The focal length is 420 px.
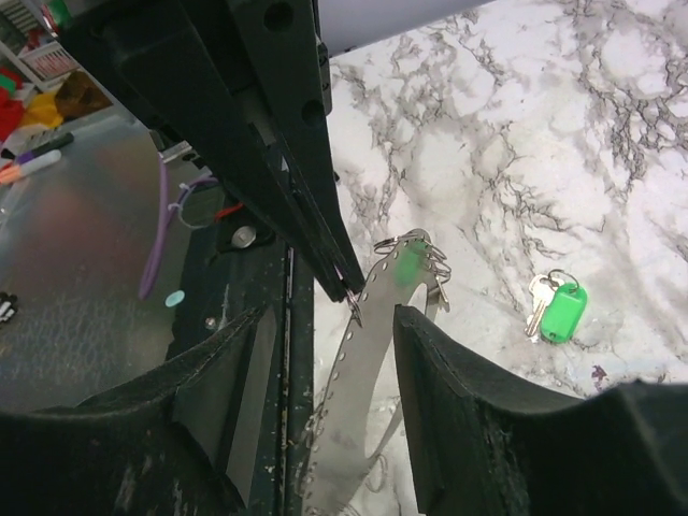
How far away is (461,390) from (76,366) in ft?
1.62

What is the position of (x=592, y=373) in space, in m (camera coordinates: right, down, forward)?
(0.167, 0.076, 0.283)

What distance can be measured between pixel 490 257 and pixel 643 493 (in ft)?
1.13

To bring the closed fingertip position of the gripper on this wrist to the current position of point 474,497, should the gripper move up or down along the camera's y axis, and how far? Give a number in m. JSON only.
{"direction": "down", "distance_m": 0.016}

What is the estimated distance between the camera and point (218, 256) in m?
0.47

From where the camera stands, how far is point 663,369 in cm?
27.1

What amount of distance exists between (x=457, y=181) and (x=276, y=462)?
300 mm

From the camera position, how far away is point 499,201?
38.5cm

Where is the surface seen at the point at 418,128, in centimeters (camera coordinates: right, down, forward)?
(8.1, -15.0, 47.6)

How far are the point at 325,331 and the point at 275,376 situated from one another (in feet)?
0.19

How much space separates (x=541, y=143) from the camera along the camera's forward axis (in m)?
0.41

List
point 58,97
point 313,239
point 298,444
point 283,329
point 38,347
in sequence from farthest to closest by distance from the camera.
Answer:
point 58,97, point 38,347, point 283,329, point 298,444, point 313,239

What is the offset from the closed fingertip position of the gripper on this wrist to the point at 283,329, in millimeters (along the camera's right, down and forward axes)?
(-53, 43, 240)

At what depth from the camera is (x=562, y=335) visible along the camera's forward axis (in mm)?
300

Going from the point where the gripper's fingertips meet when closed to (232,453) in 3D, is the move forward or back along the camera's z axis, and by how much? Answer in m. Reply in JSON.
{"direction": "back", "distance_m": 0.049}

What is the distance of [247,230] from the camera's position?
0.47 metres

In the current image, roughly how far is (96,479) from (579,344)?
314mm

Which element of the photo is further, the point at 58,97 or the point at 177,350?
the point at 58,97

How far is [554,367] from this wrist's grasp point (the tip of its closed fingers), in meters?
0.22

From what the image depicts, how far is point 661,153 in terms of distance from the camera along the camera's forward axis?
1.173 ft

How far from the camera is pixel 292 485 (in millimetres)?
313

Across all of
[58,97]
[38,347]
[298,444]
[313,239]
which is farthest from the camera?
[58,97]

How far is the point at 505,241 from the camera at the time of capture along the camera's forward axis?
14.19 inches

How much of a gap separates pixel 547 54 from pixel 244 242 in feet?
1.32

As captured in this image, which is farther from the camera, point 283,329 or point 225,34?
point 283,329

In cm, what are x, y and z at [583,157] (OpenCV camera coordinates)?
(21.6, -9.5, 38.2)

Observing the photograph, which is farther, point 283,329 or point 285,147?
point 283,329
